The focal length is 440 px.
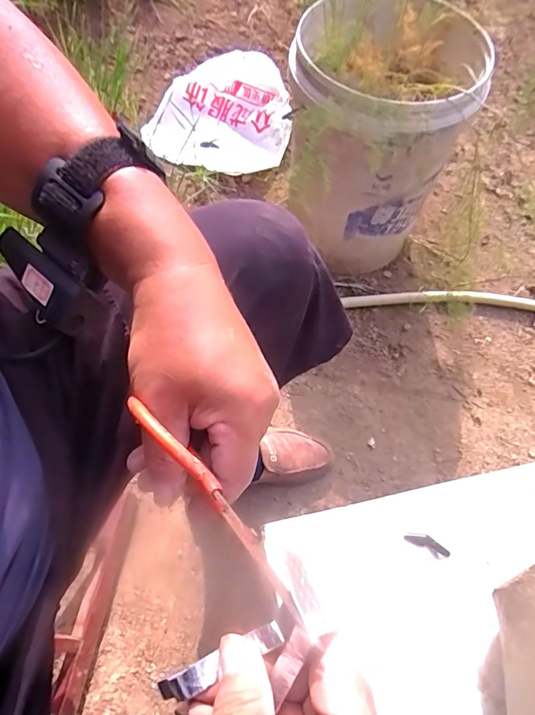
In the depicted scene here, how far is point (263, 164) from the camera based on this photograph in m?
1.10

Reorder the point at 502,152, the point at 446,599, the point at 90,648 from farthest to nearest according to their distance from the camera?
the point at 502,152 > the point at 90,648 > the point at 446,599

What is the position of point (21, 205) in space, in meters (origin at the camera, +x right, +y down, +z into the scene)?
(-0.150, -0.089, 0.286)

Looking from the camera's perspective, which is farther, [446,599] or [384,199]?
[384,199]

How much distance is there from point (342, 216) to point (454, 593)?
26.90 inches

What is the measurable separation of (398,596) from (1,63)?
436 millimetres

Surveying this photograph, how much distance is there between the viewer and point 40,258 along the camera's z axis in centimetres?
27.3

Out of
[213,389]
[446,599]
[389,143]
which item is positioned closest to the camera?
[213,389]

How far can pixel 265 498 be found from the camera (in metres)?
0.72

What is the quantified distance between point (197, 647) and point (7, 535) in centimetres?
49.5

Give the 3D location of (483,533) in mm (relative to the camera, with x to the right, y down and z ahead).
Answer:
(187, 155, 367)

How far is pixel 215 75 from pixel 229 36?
0.908ft

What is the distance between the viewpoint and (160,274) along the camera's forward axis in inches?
9.22

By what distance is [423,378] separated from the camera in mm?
864

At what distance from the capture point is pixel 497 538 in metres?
0.37

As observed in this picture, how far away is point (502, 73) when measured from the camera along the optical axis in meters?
1.31

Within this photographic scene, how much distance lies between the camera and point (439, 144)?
716 mm

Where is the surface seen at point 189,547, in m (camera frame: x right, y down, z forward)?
(-0.125, 0.309, 0.676)

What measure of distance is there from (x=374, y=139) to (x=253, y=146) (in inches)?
19.29

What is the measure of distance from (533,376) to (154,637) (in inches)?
32.49

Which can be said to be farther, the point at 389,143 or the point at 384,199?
the point at 384,199

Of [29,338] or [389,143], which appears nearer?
[29,338]

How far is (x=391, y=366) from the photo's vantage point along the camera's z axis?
2.867ft
